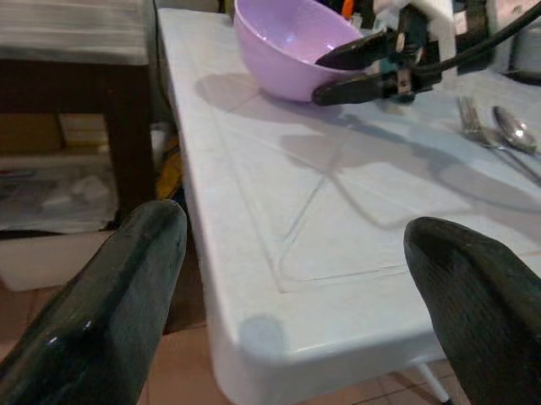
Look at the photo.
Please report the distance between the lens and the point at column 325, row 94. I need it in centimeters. Its depth is about 30.5 centimeters.
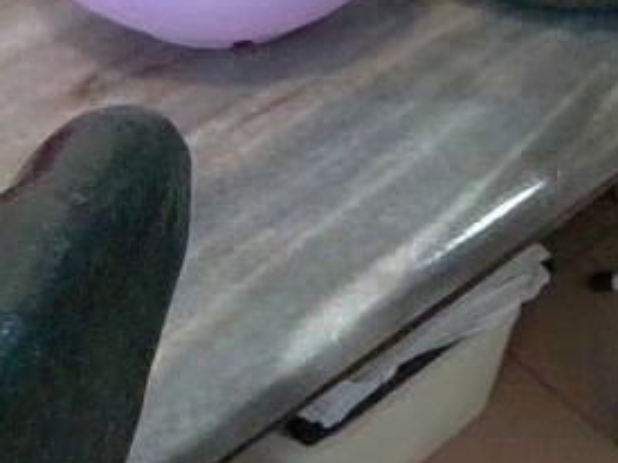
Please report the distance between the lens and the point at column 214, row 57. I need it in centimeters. Its depth is about 29.4 centimeters.
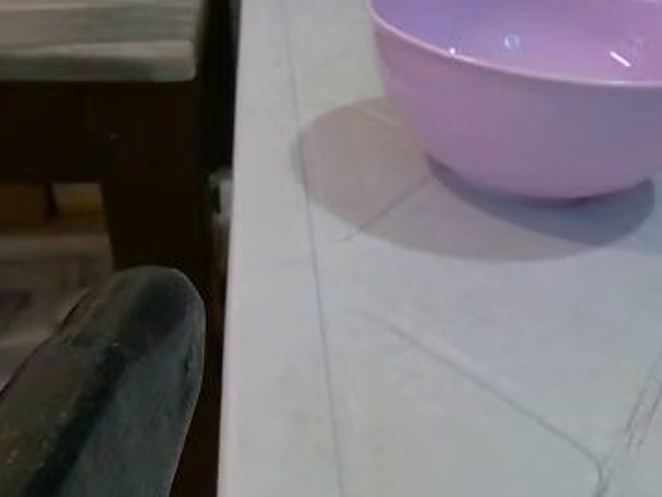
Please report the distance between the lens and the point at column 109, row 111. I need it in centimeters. Its depth is about 42.4 centimeters.
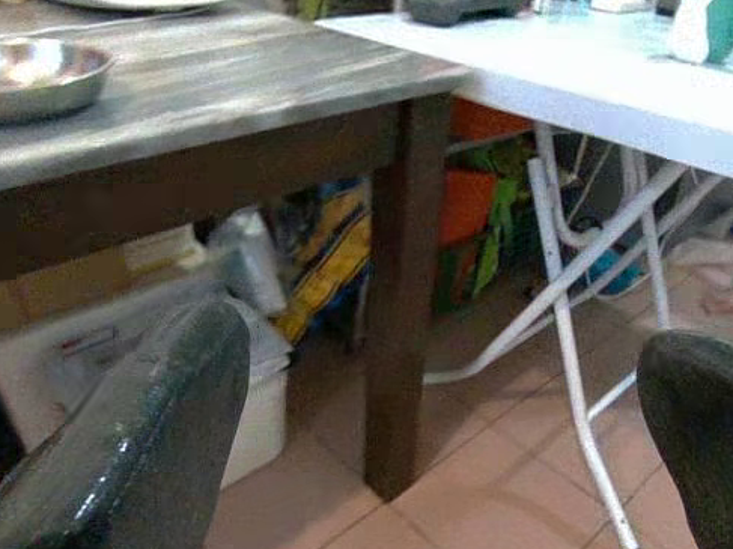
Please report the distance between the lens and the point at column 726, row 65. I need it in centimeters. Its depth is about 75.4 centimeters.
